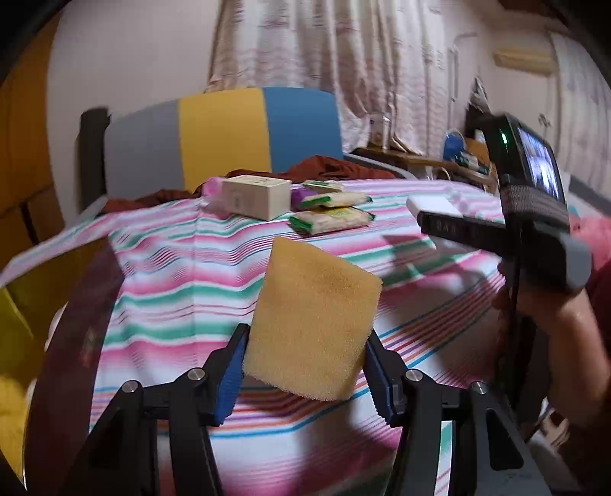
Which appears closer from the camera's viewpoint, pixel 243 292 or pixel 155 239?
pixel 243 292

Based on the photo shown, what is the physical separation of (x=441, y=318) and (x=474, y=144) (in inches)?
95.95

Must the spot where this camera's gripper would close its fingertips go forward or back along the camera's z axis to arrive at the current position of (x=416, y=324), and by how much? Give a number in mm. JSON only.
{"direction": "forward", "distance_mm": 30}

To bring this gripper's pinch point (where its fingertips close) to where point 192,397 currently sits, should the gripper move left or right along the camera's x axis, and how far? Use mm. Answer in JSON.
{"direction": "left", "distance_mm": 35}

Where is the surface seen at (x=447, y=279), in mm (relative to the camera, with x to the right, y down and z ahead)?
(147, 13, 208)

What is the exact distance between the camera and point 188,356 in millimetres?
135

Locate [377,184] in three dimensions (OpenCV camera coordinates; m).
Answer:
(0.179, -0.200, 0.527)

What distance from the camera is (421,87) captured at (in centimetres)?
108.2

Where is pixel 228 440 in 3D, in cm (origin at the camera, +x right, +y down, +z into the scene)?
(-3.8, 8.9, 9.2)

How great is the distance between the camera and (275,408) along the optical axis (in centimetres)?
11.4

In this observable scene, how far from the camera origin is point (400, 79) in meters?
0.976

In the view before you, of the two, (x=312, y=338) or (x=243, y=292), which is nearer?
(x=312, y=338)

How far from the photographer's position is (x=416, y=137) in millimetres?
1298

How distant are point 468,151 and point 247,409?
252.3 cm

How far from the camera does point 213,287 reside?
0.200m

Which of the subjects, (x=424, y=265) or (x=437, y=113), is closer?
(x=424, y=265)

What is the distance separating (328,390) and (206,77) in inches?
53.99

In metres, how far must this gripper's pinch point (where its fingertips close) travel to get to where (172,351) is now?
0.093

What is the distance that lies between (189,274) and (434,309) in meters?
0.223

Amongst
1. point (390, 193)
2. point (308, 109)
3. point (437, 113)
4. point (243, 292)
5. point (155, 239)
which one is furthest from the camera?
point (437, 113)

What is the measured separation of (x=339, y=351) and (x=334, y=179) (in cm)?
68.3

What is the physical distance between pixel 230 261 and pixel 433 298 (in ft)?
0.687

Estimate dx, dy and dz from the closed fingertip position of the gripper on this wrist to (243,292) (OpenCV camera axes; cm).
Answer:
(-5.4, -1.1, 7.5)

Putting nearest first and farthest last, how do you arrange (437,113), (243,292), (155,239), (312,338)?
(312,338), (243,292), (155,239), (437,113)

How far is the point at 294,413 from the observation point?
0.366 ft

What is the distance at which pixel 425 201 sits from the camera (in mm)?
246

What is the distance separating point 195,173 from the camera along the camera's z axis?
84.1 centimetres
